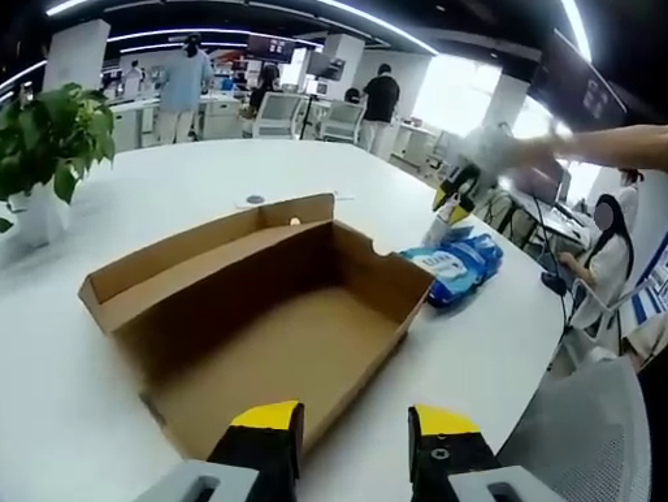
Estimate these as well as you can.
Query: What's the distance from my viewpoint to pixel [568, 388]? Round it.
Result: Looks like 0.24 m.
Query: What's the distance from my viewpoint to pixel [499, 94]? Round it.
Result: Looks like 3.36 m.
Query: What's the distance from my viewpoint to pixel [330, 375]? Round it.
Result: Looks like 0.26 m.
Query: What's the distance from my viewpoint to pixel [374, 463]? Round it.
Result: Looks like 0.19 m.
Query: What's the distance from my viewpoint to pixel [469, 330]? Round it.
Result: Looks like 0.36 m.
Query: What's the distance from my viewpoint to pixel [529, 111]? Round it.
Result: Looks like 3.10 m.
